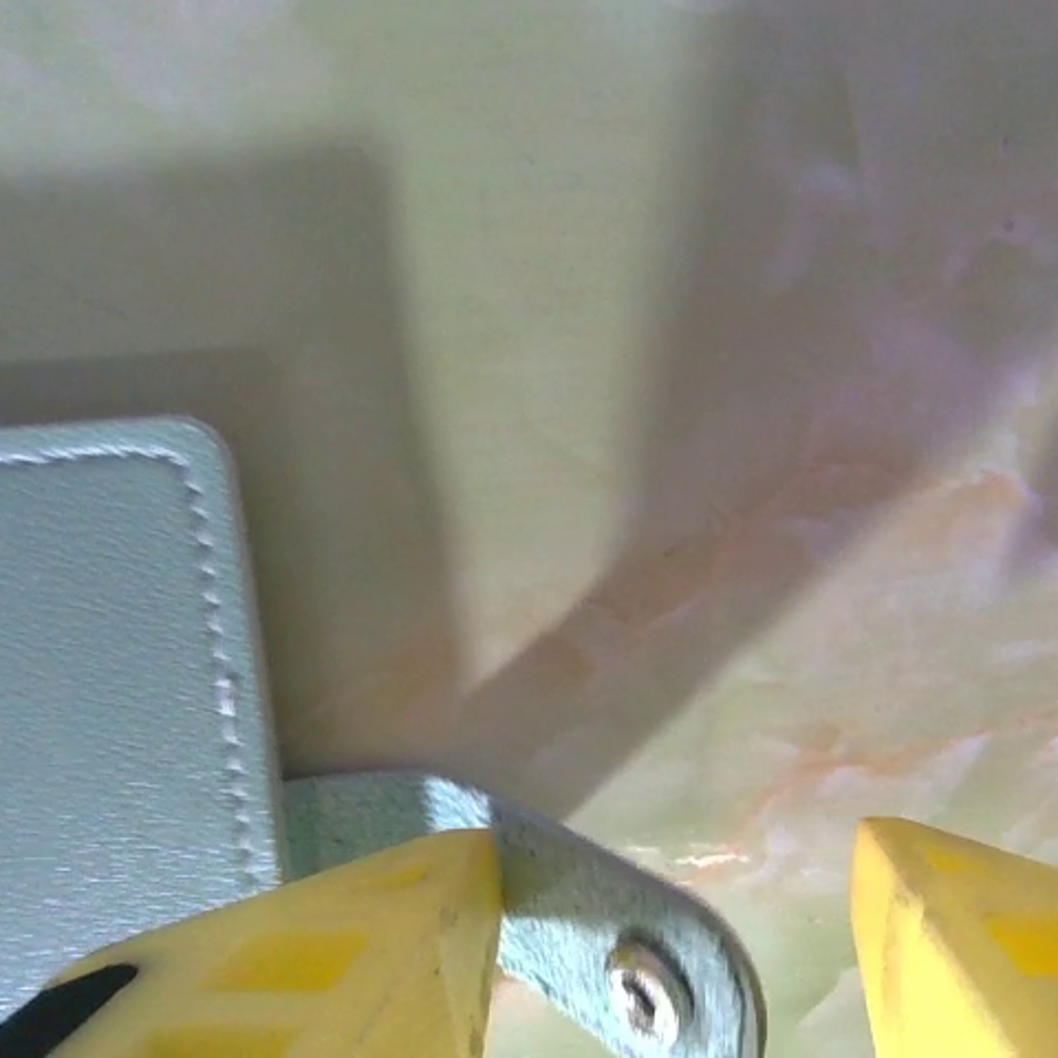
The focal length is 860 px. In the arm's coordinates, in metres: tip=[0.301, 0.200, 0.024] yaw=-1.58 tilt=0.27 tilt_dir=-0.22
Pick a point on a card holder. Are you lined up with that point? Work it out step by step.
Card holder: pixel (113, 772)
Where the gripper would land: (669, 809)
Gap right in the image: about -0.063 m
Gap up in the image: about 0.009 m
Image right, in the arm's axes = (cos(yaw), sin(yaw)) = (cos(-1.58), sin(-1.58)) = (-0.009, -1.000)
Image up, in the arm's axes = (-sin(yaw), cos(yaw)) = (1.000, -0.009)
Move = gap right * image right + gap up * image up = -0.063 * (-0.009, -1.000) + 0.009 * (1.000, -0.009) = (0.010, 0.063) m
New position = tip + move = (0.301, 0.200) + (0.010, 0.063) = (0.311, 0.263) m
Distance to move = sqrt(0.010^2 + 0.063^2) = 0.064 m
Lined up (within 0.02 m)? 0.064 >= 0.02, so no
